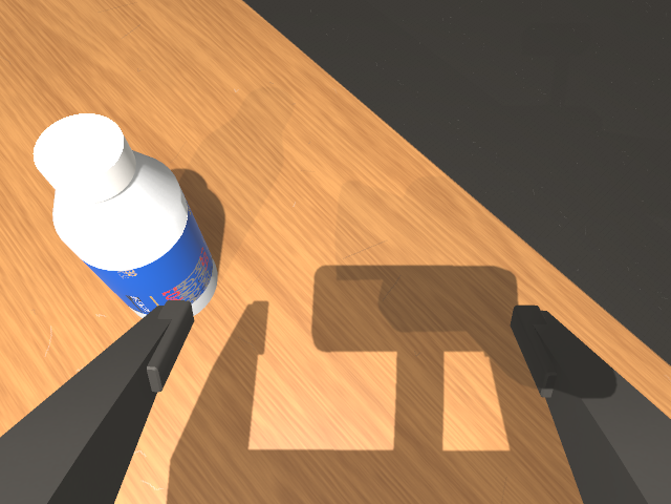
I want to know how far pixel x=336, y=135 is from the camera. Tell me briefly.
13.1 in, roughly.
The bottle at x=124, y=215 vs pixel x=291, y=25: is the first one farther from the camera? Answer yes or no.
No.
Is pixel x=267, y=360 further away from the camera than pixel x=497, y=128? Answer yes or no.
No.
From the camera, how far is pixel x=90, y=116? Tell me briefly.
7.2 in or so.
What's the range from the camera to pixel x=170, y=235? Answer in a sentence.
That's 8.2 in.
